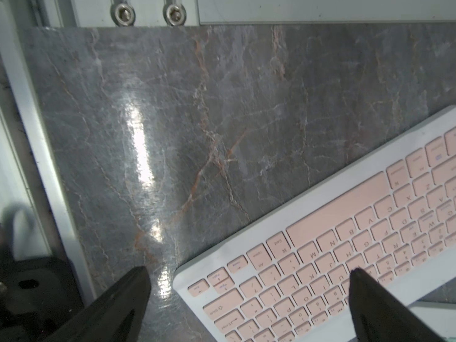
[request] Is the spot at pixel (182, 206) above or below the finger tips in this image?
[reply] above
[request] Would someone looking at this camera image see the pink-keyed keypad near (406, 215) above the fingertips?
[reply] yes
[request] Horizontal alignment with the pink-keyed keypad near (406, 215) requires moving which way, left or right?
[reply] right
